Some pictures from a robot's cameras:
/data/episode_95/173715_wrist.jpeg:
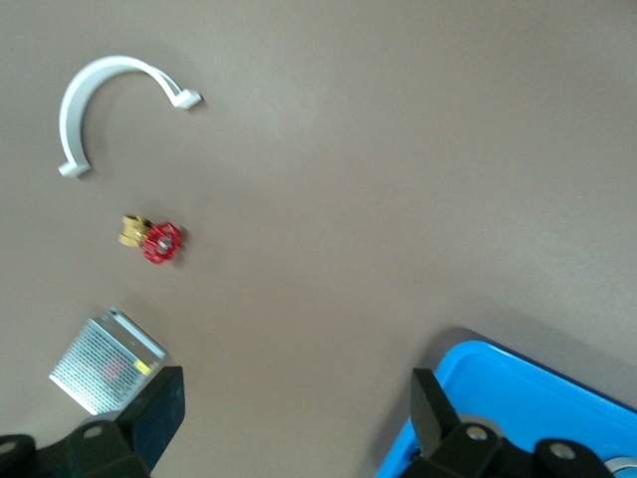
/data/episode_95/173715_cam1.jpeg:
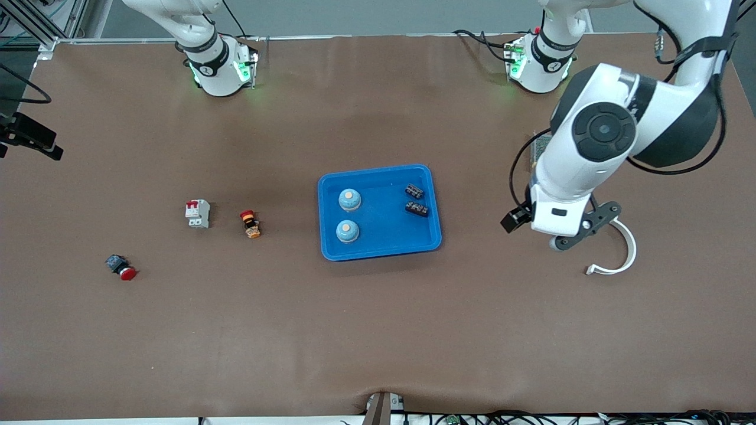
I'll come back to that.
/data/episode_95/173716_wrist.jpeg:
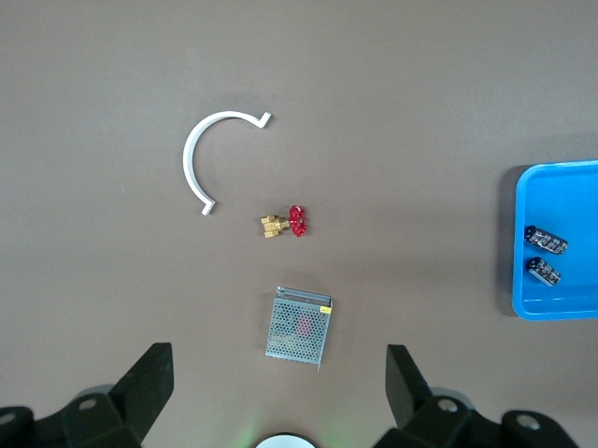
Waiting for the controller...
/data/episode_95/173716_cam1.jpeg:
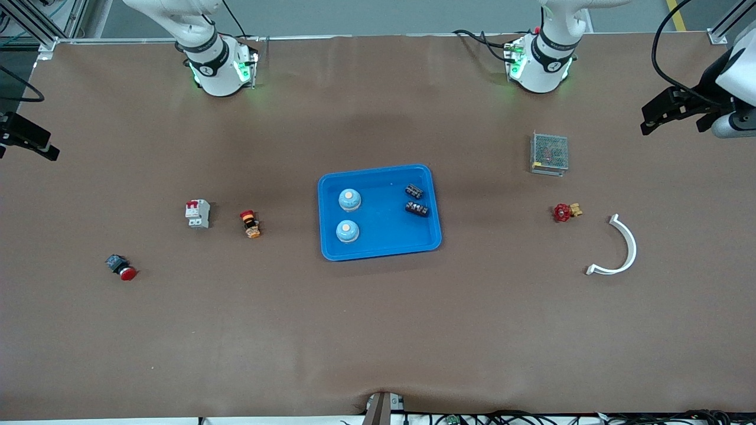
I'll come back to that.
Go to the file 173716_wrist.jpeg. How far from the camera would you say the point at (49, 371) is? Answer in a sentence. The depth is 70.4 cm.
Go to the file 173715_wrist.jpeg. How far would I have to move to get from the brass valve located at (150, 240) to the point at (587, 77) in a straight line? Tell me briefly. Looks like 50.1 cm.
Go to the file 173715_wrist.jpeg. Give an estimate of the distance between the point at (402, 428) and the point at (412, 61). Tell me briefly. Around 43.3 cm, point to point.
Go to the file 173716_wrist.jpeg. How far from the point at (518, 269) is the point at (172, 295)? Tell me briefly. Around 60.0 cm, point to point.
